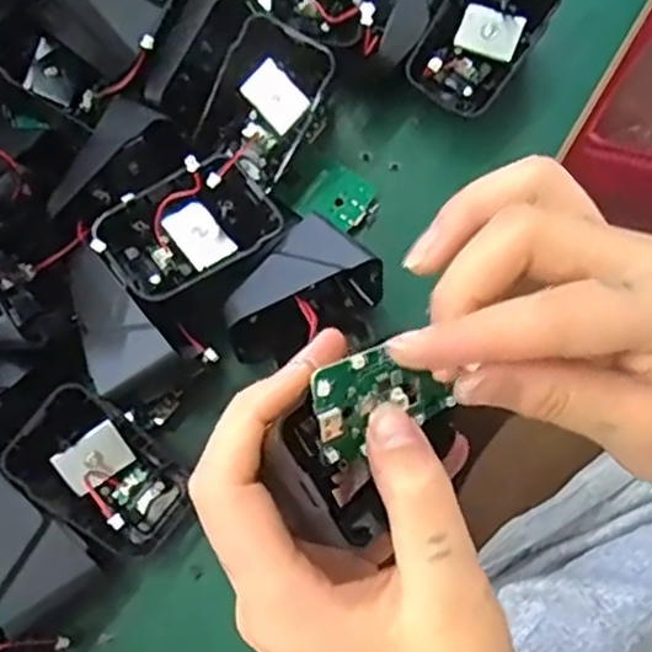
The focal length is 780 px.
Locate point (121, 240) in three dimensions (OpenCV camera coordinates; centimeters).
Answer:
(-8.4, -3.5, 32.2)

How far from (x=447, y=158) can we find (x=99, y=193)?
16.1 centimetres

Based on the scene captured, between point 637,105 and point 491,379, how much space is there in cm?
112.6

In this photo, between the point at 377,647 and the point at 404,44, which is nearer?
the point at 377,647

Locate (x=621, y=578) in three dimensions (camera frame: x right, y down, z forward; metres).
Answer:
(0.139, 0.119, 0.359)

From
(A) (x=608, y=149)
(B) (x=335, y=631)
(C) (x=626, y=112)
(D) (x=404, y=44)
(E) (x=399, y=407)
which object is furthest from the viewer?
(C) (x=626, y=112)

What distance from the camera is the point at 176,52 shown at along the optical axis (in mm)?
332

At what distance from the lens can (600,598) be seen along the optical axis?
0.349 metres

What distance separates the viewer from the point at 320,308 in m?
0.350

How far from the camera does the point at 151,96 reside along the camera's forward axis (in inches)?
13.15

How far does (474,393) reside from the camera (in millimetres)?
213

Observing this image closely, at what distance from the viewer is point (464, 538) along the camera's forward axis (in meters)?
0.214

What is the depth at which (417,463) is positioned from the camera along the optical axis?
0.215m

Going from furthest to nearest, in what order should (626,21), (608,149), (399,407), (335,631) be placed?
(608,149) → (626,21) → (399,407) → (335,631)

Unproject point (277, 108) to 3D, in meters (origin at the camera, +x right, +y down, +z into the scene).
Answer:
(-0.022, -0.096, 0.349)

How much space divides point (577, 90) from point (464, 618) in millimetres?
273

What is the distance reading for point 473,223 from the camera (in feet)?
0.755

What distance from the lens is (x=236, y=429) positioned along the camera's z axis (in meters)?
0.209

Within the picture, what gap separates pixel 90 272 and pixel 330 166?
4.75 inches

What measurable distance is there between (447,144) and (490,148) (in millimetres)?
21

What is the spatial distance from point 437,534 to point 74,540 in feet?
0.525

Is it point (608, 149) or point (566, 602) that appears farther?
point (608, 149)

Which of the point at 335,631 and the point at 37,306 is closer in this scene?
the point at 335,631
